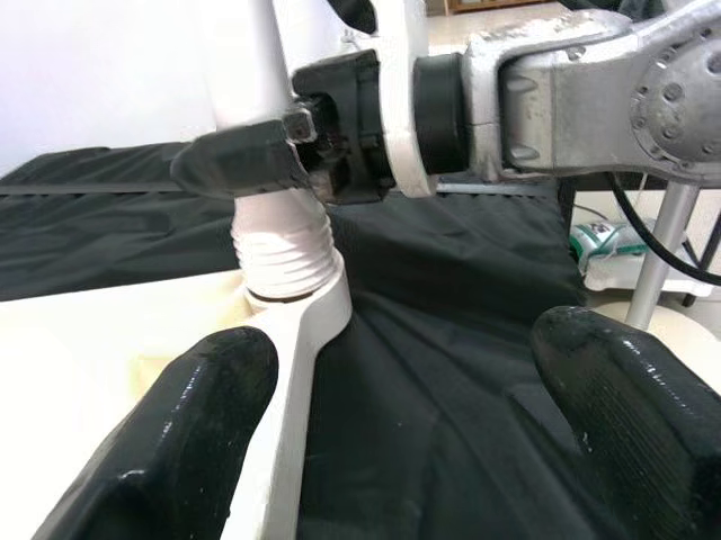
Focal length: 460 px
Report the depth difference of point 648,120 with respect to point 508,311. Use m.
Approximately -0.114 m.
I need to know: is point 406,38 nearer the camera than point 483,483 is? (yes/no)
Yes.
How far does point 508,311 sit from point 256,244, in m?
Approximately 0.146 m.
